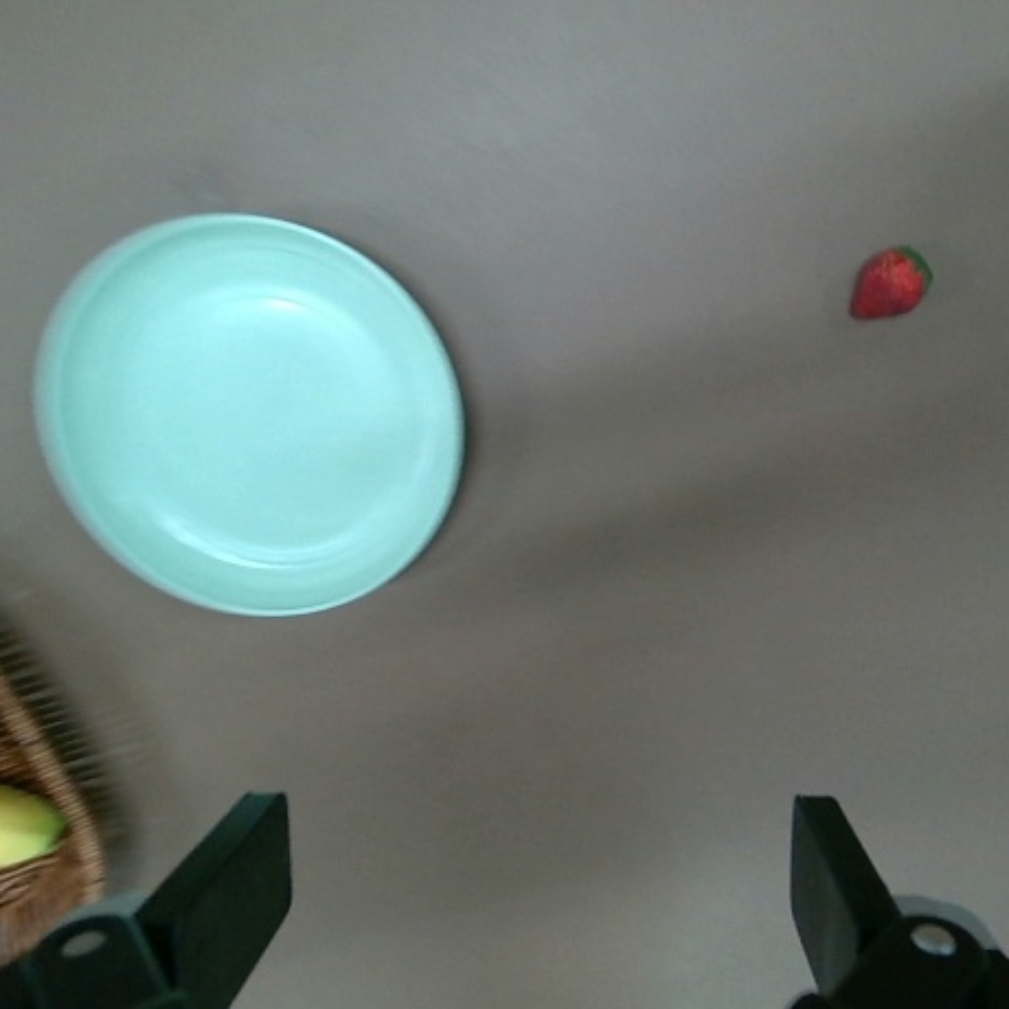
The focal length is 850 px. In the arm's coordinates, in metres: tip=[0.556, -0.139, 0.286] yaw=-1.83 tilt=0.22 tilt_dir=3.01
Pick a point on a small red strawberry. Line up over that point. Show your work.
Small red strawberry: at (893, 279)
Going straight down, the gripper lands at: (559, 443)
Gap right in the image ≈ 0.159 m
Gap up in the image ≈ 0.080 m
Image right, in the arm's axes = (cos(yaw), sin(yaw)) = (cos(-1.83), sin(-1.83)) = (-0.256, -0.967)
Image up, in the arm's axes = (-sin(yaw), cos(yaw)) = (0.967, -0.256)
Move = gap right × image right + gap up × image up = 0.159 × (-0.256, -0.967) + 0.080 × (0.967, -0.256) = (0.037, -0.174) m
New position = tip + move = (0.556, -0.139) + (0.037, -0.174) = (0.593, -0.313) m
Length of the move = √(0.037² + (-0.174)²) = 0.178 m
Lined up before moving (within 0.02 m)? 0.178 ≥ 0.02, so no
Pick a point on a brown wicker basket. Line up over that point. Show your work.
Brown wicker basket: at (27, 746)
Going straight down, the gripper lands at: (559, 443)
Gap right in the image ≈ -0.284 m
Gap up in the image ≈ -0.147 m
Image right, in the arm's axes = (cos(yaw), sin(yaw)) = (cos(-1.83), sin(-1.83)) = (-0.256, -0.967)
Image up, in the arm's axes = (-sin(yaw), cos(yaw)) = (0.967, -0.256)
Move = gap right × image right + gap up × image up = -0.284 × (-0.256, -0.967) + (-0.147) × (0.967, -0.256) = (-0.069, 0.312) m
New position = tip + move = (0.556, -0.139) + (-0.069, 0.312) = (0.487, 0.173) m
Length of the move = √((-0.069)² + 0.312²) = 0.320 m
Lined up before moving (within 0.02 m)? 0.320 ≥ 0.02, so no
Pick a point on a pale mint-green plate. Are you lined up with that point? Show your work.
Pale mint-green plate: at (251, 406)
Going straight down, the gripper lands at: (559, 443)
Gap right in the image ≈ -0.154 m
Gap up in the image ≈ 0.024 m
Image right, in the arm's axes = (cos(yaw), sin(yaw)) = (cos(-1.83), sin(-1.83)) = (-0.256, -0.967)
Image up, in the arm's axes = (-sin(yaw), cos(yaw)) = (0.967, -0.256)
Move = gap right × image right + gap up × image up = -0.154 × (-0.256, -0.967) + 0.024 × (0.967, -0.256) = (0.063, 0.143) m
New position = tip + move = (0.556, -0.139) + (0.063, 0.143) = (0.619, 0.004) m
Length of the move = √(0.063² + 0.143²) = 0.156 m
Lined up (within 0.02 m)? 0.156 ≥ 0.02, so no
